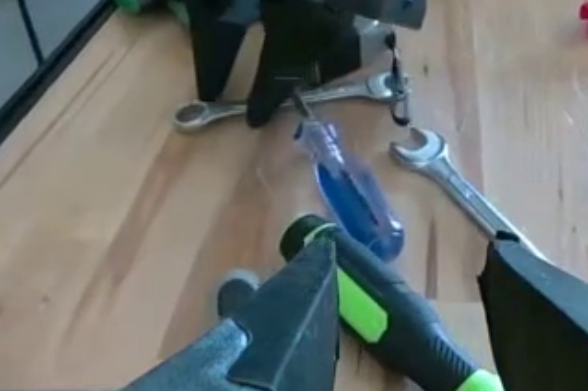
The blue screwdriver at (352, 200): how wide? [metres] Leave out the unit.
0.027
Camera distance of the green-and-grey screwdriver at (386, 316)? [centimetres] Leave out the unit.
21.5
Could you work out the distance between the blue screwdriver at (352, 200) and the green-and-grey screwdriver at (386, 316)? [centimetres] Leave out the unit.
7.4
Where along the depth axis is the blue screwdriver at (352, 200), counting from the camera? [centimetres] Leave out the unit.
27.7
